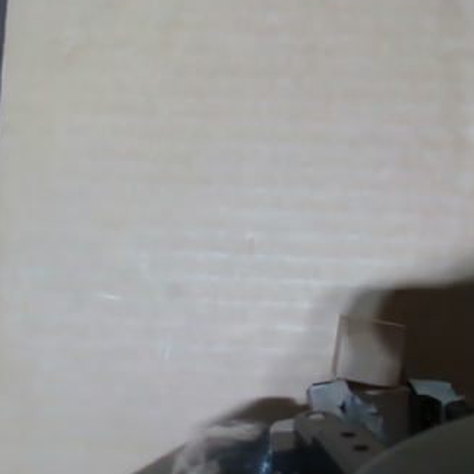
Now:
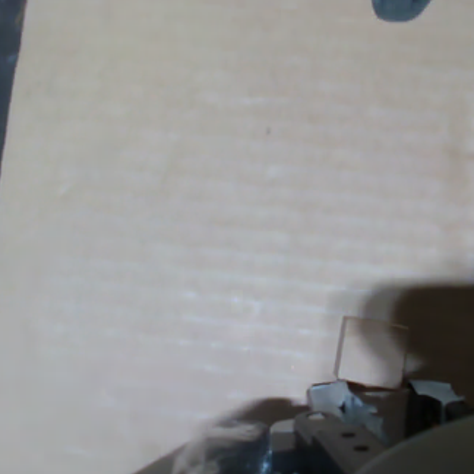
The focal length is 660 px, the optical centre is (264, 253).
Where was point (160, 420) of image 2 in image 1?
[179, 263]
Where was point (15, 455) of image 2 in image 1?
[40, 307]
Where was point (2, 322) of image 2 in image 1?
[17, 183]
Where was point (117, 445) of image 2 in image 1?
[139, 289]
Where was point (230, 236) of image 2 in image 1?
[233, 85]
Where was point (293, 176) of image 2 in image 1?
[290, 23]
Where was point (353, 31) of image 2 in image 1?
out of view
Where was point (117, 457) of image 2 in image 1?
[140, 300]
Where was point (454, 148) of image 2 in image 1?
out of view
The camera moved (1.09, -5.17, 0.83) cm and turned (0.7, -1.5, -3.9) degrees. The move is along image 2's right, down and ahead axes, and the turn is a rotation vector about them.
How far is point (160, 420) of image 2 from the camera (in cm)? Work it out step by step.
Match in image 1: (179, 263)
Lens distortion: small
Corrected for the turn = (179, 263) rotated by (-0.7, 1.5, 3.9) degrees = (196, 266)
Parallax in y = 266 − 420 = -154 px
Pixels from centre = 266 − 253 = 13 px
Depth = (focal length × move down − pixels from centre × move ahead) ÷ parallax = (660 × (-5.17) − 13 × 0.83) ÷ (-154) = (-3412.2 − 10.79) ÷ (-154) = -3422.99 ÷ (-154) = 22.2 cm
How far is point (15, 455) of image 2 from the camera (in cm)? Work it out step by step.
Match in image 1: (40, 307)
Lens distortion: small
Corrected for the turn = (40, 307) rotated by (-0.7, 1.5, 3.9) degrees = (56, 300)
Parallax in y = 300 − 455 = -155 px
Pixels from centre = 300 − 253 = 47 px
Depth = (focal length × move down − pixels from centre × move ahead) ÷ parallax = (660 × (-5.17) − 47 × 0.83) ÷ (-155) = (-3412.2 − 39.01) ÷ (-155) = -3451.21 ÷ (-155) = 22.3 cm
